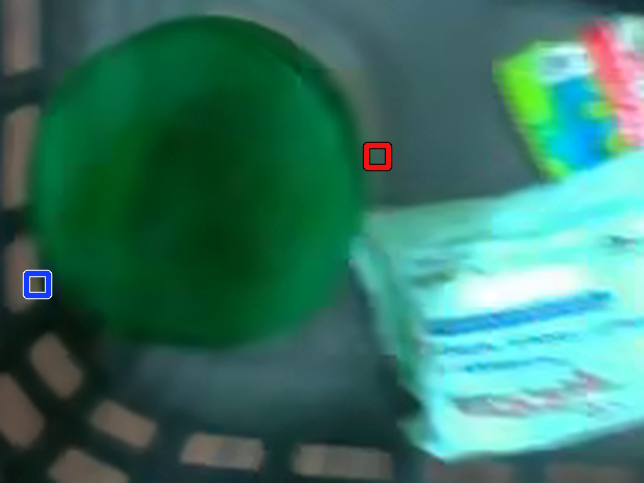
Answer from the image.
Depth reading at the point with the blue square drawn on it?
28.1 centimeters
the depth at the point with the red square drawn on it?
27.3 centimeters
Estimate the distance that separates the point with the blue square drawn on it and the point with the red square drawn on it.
9.7 centimeters
